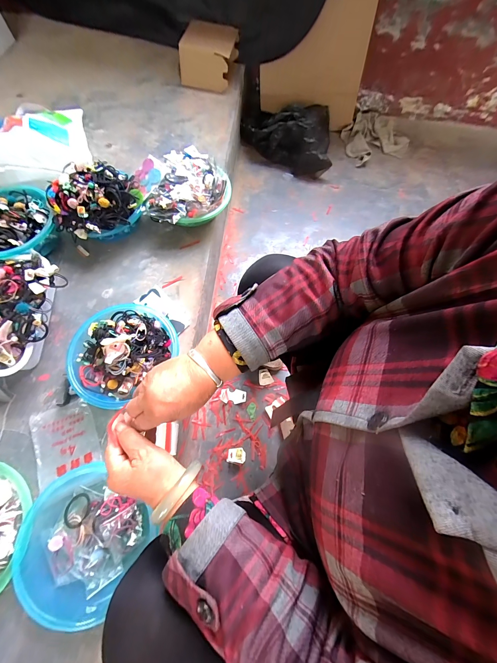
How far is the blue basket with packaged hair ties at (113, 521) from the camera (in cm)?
45.7
